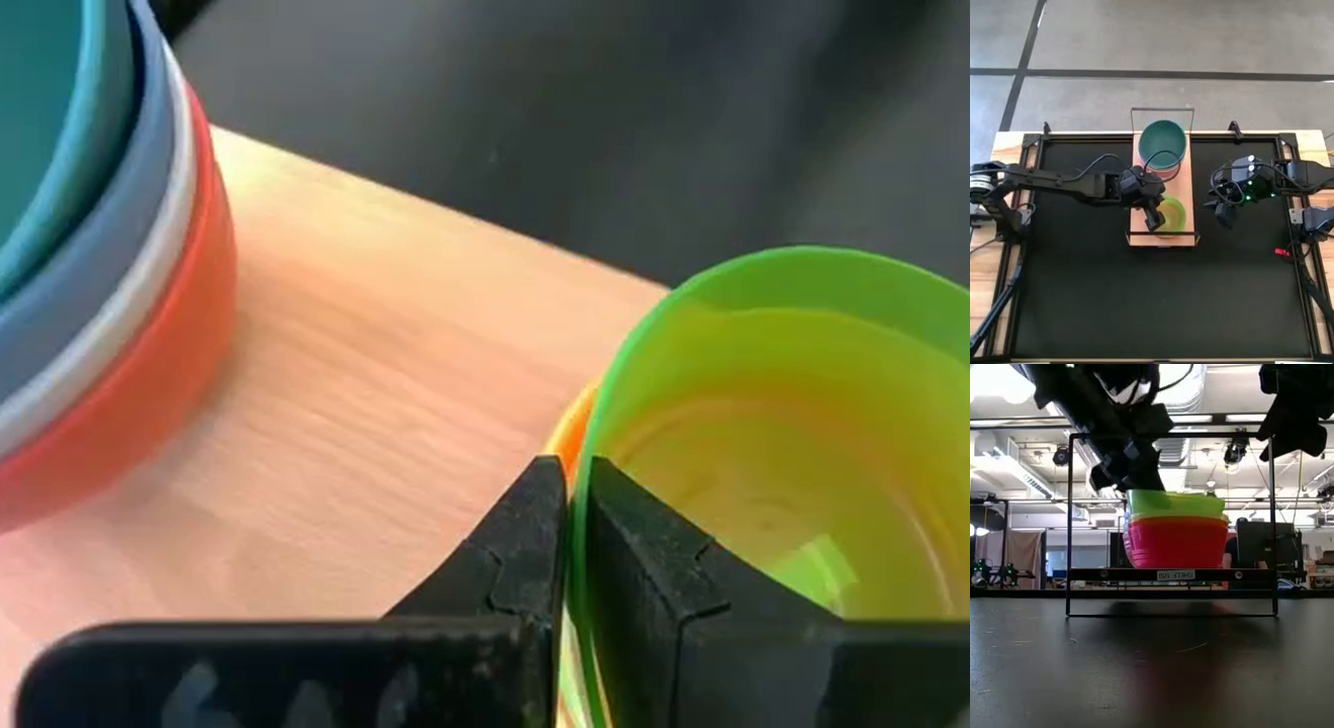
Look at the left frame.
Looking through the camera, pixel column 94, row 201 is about 12 cm away.
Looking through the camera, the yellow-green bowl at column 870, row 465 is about 15 cm away.
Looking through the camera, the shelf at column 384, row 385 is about 21 cm away.
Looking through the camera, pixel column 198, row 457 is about 21 cm away.
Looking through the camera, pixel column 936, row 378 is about 14 cm away.
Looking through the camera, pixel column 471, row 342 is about 22 cm away.
